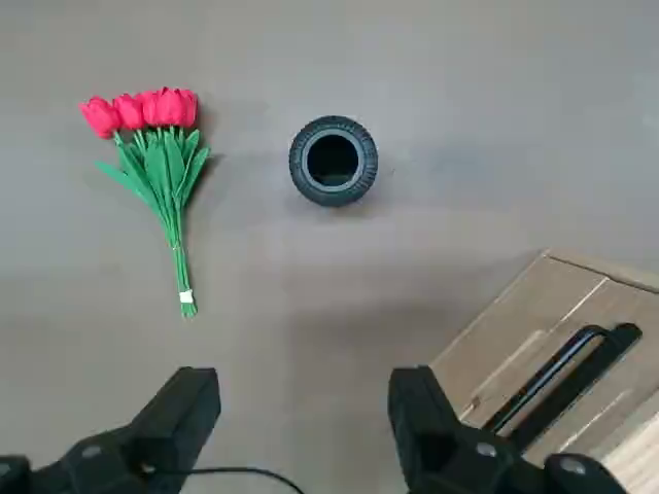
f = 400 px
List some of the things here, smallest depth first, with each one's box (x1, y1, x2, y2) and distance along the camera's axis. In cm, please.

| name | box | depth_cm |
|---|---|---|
| wooden box | [431, 252, 659, 493] | 31.7 |
| red tulip bouquet | [79, 87, 209, 317] | 52.6 |

